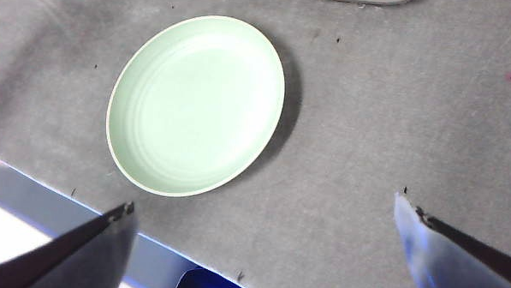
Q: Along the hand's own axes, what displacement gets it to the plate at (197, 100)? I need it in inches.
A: 3.0 inches left, 1.5 inches down, 11.0 inches forward
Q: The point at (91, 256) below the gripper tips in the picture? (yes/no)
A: yes
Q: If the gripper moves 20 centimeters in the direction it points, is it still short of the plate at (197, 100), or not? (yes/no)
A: yes
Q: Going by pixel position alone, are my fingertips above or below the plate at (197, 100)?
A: below
